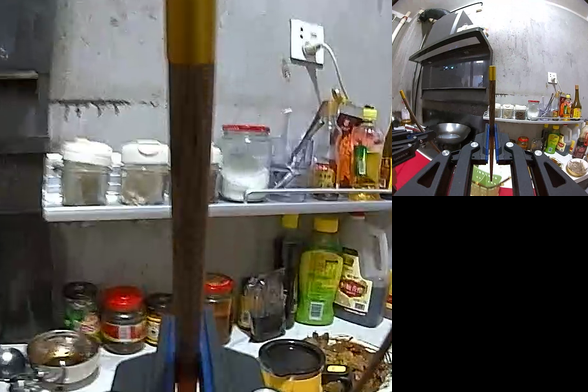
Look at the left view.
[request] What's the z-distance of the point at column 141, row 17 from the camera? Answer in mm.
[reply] Around 674 mm
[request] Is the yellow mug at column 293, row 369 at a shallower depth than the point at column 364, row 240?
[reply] Yes
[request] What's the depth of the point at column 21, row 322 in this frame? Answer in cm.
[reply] Around 67.7 cm
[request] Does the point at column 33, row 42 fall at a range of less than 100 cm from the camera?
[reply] Yes
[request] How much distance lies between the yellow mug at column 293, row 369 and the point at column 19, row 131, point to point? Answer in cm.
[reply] Around 54.5 cm
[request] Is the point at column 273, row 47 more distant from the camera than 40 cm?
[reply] Yes
